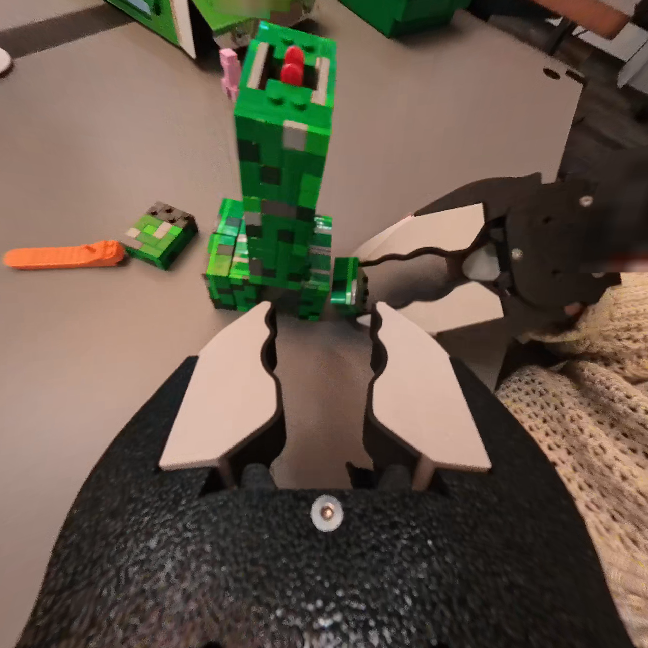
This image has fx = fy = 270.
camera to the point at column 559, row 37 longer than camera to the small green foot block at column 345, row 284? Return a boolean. True
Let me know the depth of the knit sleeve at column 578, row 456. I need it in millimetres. Approximately 184 millimetres
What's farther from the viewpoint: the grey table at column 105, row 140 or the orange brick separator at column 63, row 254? The grey table
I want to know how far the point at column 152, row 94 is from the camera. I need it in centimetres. Approximately 29.5 centimetres
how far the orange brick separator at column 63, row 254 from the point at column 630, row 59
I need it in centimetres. Approximately 428.7 centimetres
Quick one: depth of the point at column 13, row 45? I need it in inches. Approximately 11.2 inches
